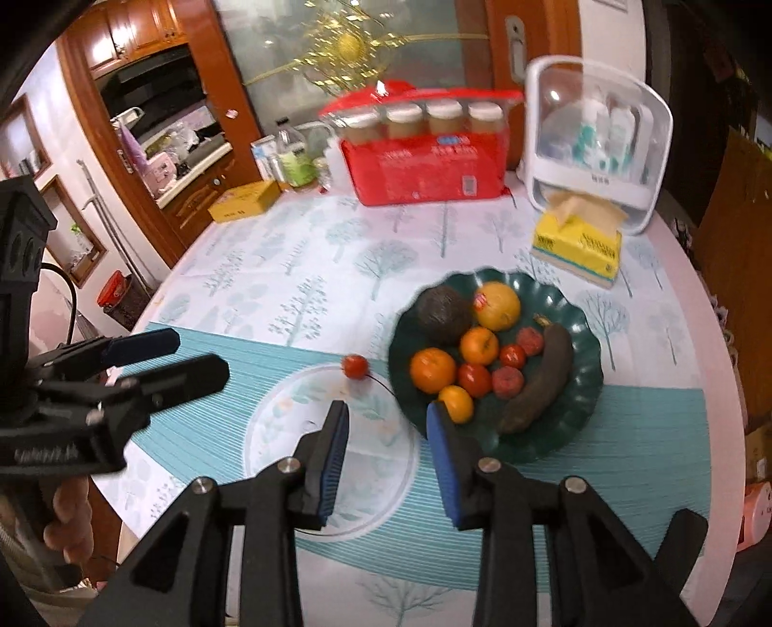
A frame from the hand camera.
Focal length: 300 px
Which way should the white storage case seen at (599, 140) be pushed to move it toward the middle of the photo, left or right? left
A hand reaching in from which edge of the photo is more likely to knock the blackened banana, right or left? right
